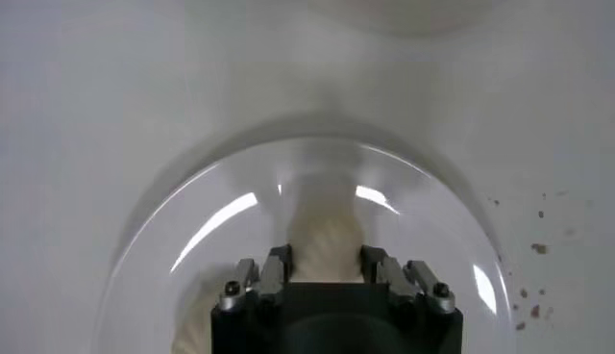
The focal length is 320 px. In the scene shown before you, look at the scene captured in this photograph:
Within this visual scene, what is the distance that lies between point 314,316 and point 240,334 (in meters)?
0.032

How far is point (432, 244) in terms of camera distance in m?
0.255

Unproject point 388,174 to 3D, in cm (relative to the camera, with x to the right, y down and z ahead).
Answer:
(6.0, -0.5, 24.5)

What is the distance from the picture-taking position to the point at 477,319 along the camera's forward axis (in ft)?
0.848

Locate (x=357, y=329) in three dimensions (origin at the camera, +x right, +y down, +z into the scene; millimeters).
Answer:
(19, 60, 129)

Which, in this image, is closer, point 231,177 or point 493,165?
point 231,177

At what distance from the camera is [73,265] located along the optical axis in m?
0.240

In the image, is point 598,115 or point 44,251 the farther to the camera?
point 598,115

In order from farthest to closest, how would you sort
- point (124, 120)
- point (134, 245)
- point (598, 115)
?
1. point (598, 115)
2. point (124, 120)
3. point (134, 245)

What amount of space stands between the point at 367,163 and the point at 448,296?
118 mm

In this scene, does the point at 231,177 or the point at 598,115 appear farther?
the point at 598,115

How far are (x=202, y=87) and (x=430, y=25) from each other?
0.628 ft

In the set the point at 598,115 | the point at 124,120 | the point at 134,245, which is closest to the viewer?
the point at 134,245

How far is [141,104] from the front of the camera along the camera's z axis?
24.3 cm

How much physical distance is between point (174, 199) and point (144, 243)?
38 millimetres

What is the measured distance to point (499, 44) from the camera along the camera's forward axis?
10.41 inches

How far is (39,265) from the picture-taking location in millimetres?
238

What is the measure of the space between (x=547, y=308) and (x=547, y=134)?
14.9 centimetres

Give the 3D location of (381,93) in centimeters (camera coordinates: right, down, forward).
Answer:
(5.7, -7.0, 25.8)

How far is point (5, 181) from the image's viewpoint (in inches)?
9.30

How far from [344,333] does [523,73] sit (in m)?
0.264

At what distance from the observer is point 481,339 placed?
0.851 ft

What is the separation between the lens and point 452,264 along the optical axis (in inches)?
10.07
